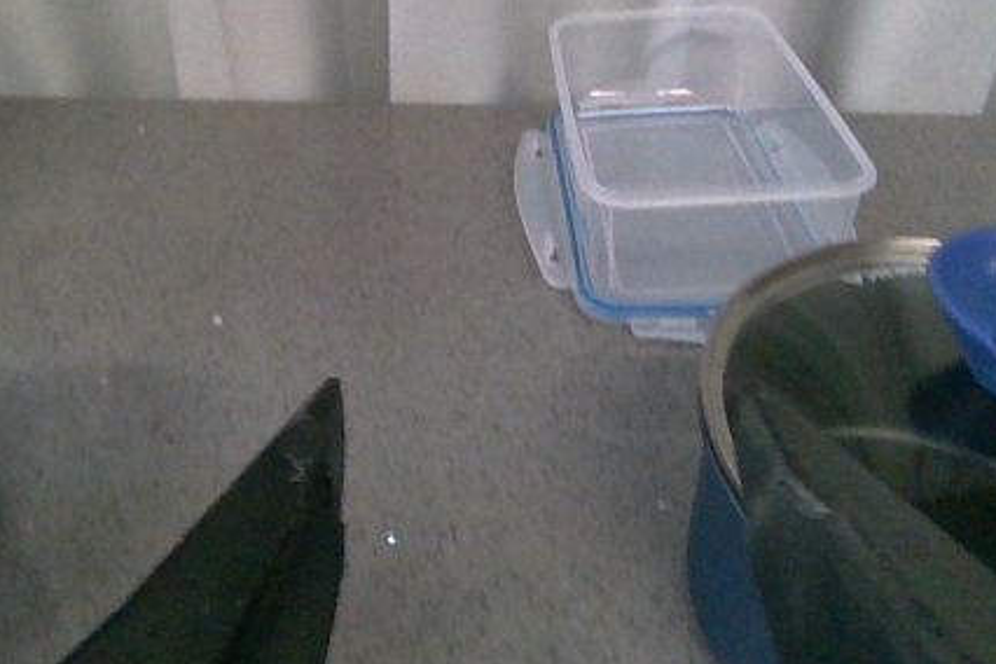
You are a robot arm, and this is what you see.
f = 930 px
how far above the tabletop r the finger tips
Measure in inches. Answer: Approximately 8.4 in.
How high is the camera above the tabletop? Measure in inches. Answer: Approximately 11.3 in.
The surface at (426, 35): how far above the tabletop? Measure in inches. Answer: Approximately 2.1 in.
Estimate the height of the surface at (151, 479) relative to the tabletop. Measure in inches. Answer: Approximately 0.0 in.
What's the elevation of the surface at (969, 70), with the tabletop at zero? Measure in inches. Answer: Approximately 1.3 in.
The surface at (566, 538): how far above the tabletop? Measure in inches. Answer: Approximately 0.0 in.
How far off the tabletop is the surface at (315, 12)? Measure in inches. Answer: Approximately 2.6 in.
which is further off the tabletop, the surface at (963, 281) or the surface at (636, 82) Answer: The surface at (963, 281).
